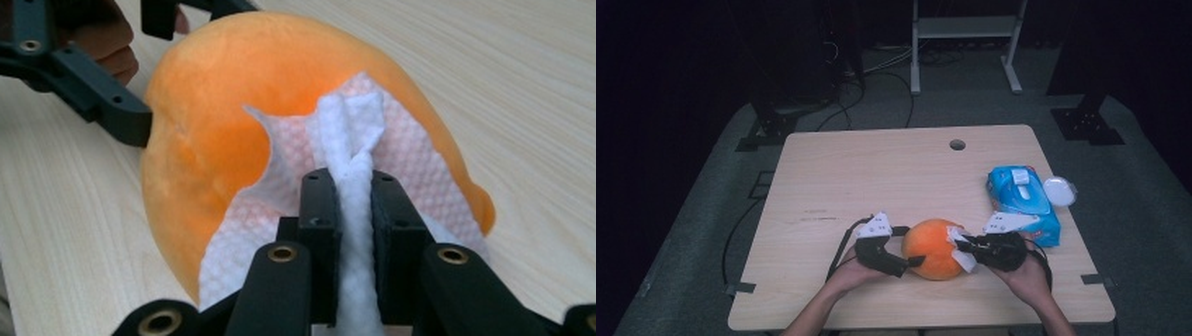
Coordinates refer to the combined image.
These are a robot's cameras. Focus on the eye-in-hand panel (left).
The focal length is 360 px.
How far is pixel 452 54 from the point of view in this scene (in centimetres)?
28.3

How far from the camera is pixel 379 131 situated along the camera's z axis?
0.12m

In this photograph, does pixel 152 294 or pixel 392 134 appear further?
pixel 152 294

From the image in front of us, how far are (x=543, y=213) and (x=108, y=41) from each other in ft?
0.85

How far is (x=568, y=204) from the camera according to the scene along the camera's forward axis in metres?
0.19

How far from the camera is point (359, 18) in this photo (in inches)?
12.98

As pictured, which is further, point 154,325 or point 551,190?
point 551,190

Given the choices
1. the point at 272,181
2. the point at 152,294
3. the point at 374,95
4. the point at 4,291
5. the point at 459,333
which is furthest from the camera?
the point at 4,291

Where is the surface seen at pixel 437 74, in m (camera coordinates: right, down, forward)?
(0.107, -0.072, 0.269)

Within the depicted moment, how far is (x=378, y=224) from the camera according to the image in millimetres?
83

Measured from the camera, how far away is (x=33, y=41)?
0.14 metres

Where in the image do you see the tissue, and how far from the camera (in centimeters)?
[350, 129], 12.2 centimeters

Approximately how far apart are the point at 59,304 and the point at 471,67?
1.012 feet

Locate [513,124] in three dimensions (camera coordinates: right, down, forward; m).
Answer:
(0.143, -0.029, 0.230)

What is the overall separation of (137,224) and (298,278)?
178 mm

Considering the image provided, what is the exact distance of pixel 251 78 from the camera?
0.13 metres

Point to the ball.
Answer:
(211, 114)

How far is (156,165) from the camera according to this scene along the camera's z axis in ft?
0.47

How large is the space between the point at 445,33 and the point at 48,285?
335mm
